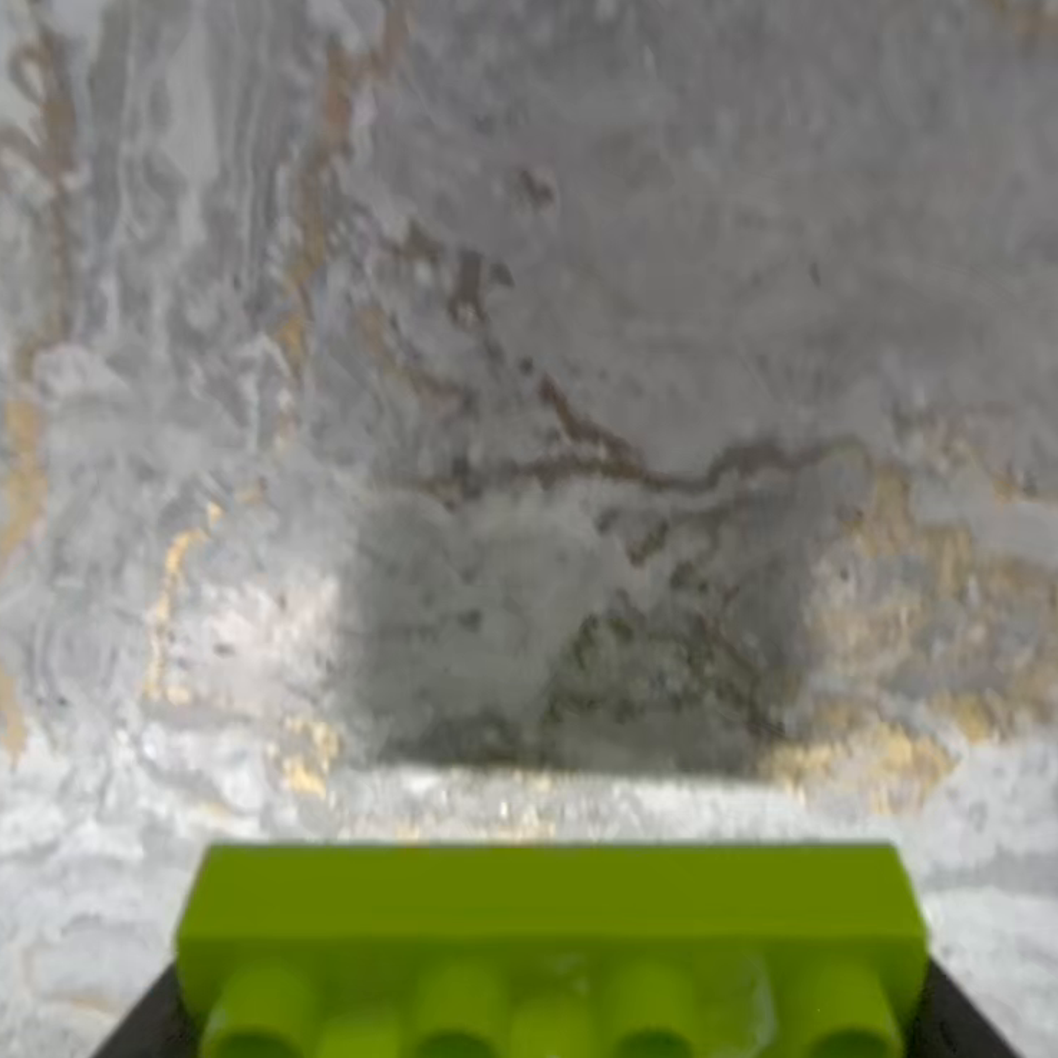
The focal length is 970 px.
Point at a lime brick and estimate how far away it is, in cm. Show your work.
Location: (473, 1015)
Endpoints: (200, 1031), (902, 1029)
Size in pixels = √((902 − 200)² + (1031 − 1029)²) = 702 px
True size ≈ 5.9 cm
Distance = focal length × true size ÷ size in pixels = 970 × 5.9 ÷ 702 = 8.2 cm
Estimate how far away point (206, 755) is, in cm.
12.2
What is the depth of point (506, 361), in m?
0.104
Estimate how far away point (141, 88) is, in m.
0.096
